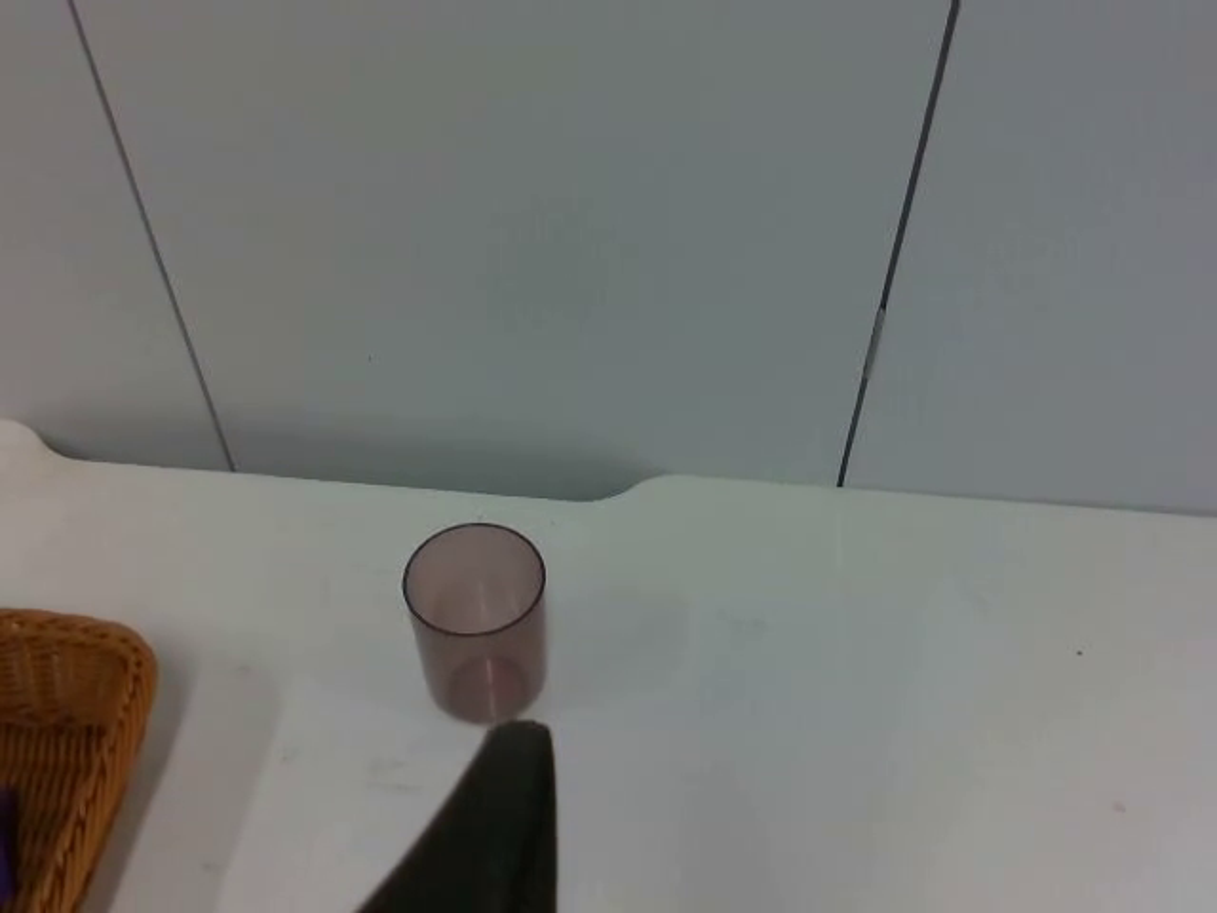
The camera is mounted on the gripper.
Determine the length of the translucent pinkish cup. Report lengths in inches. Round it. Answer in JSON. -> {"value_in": 4}
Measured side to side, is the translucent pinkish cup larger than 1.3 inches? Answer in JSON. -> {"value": true}
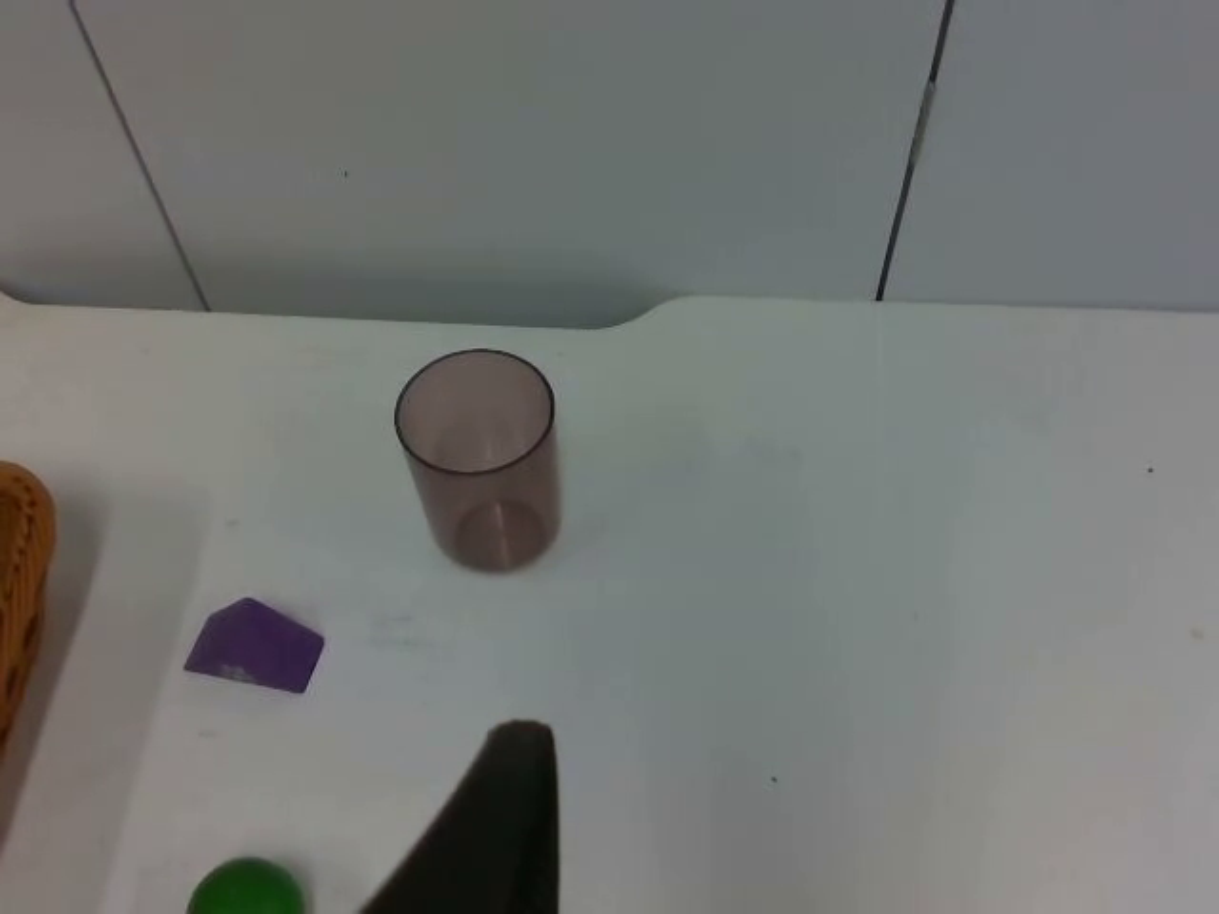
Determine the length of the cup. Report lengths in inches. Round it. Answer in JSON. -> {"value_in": 4}
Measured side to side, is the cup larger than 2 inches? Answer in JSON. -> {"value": true}
